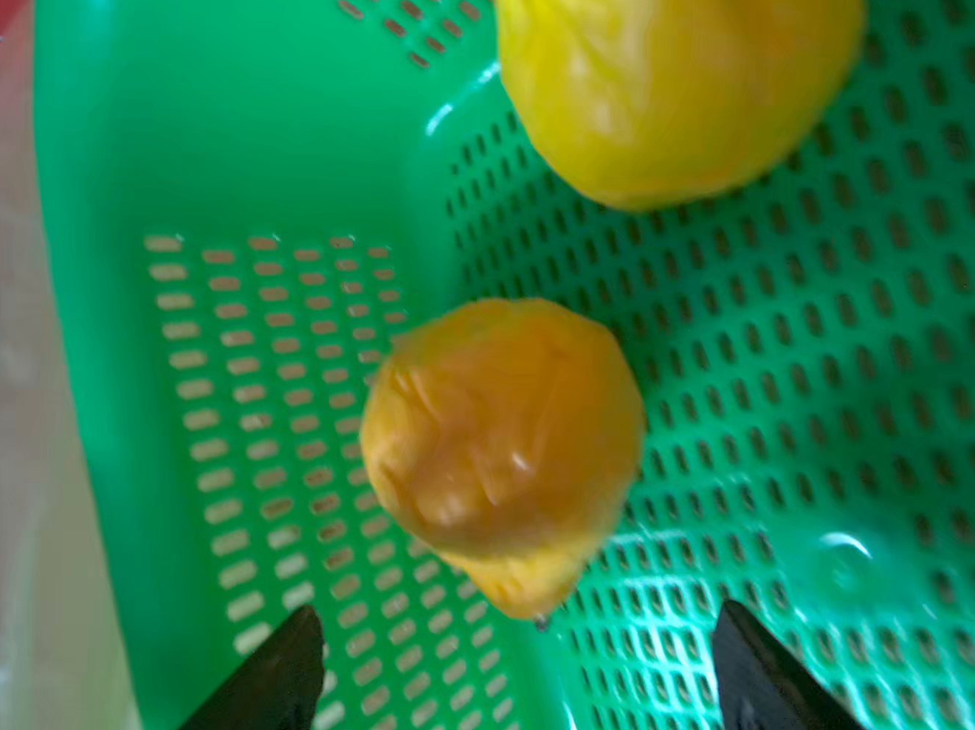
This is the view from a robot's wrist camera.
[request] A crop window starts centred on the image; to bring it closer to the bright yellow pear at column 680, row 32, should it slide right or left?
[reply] Right.
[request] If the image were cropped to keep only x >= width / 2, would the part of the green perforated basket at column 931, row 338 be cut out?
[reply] No.
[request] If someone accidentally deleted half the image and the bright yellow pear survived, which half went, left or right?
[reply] Left.
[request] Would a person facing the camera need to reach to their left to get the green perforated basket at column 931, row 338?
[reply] Yes.
